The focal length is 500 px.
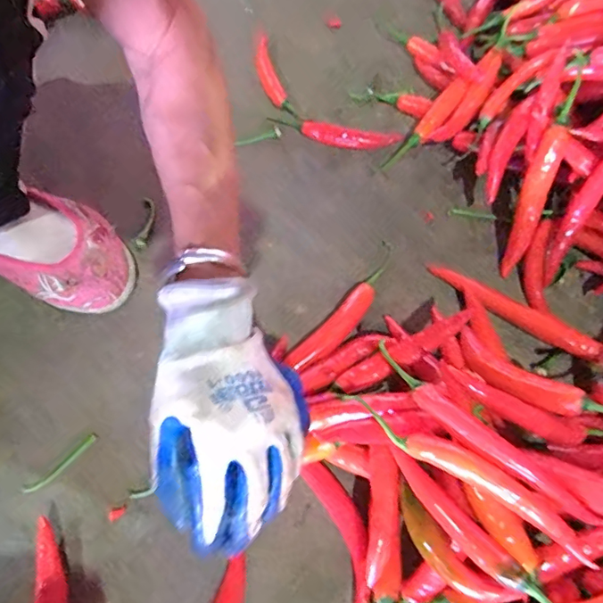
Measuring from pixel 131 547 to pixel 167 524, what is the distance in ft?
0.099

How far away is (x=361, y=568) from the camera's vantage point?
0.362 m

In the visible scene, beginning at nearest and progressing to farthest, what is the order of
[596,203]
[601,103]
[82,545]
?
[82,545] < [596,203] < [601,103]

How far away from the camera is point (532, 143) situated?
0.451 m

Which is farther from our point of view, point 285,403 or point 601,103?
point 601,103

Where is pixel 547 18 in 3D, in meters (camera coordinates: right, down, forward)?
(0.243, -0.280, 0.499)

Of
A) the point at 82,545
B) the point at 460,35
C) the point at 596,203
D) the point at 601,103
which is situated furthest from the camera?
the point at 460,35

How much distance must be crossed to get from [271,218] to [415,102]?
0.663 feet

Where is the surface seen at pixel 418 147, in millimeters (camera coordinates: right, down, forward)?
(120, -158, 517)

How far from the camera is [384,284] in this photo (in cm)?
46.6

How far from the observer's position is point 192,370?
0.294 meters

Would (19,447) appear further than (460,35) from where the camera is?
No

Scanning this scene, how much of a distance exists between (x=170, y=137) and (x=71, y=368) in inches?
9.17

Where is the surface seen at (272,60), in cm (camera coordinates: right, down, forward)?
(-3.4, -28.0, 58.5)

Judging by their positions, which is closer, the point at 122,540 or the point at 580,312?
the point at 122,540

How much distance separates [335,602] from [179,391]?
206 millimetres

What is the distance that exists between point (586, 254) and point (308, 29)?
411 mm

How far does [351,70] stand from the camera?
576mm

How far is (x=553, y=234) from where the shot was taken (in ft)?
1.446

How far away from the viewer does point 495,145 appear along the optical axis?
0.462 meters

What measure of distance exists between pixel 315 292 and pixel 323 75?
0.899 feet

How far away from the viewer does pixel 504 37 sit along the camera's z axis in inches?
20.22

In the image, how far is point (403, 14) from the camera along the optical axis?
60.2 cm
